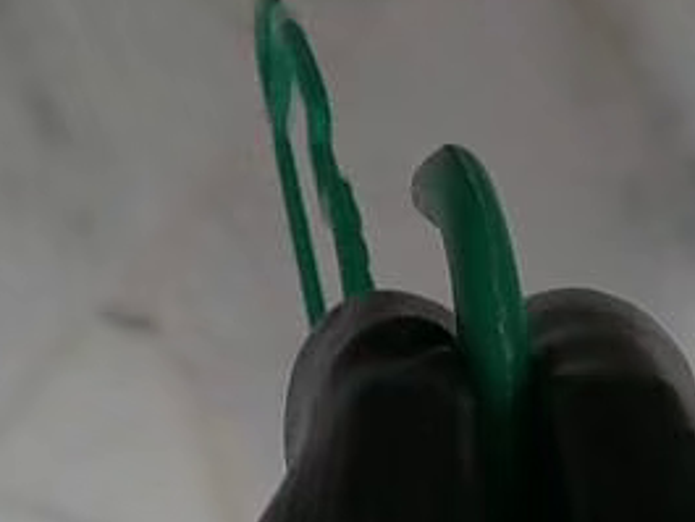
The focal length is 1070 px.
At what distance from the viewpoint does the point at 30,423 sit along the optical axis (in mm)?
641

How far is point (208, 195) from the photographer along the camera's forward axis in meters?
0.639

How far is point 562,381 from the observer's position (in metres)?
0.069

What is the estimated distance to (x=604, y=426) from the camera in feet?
0.215

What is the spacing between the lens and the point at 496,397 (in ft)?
0.239

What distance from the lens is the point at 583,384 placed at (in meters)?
0.069

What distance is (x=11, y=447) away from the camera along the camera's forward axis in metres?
0.639

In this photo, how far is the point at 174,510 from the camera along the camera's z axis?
2.086 ft

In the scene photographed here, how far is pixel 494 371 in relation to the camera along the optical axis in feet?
0.242
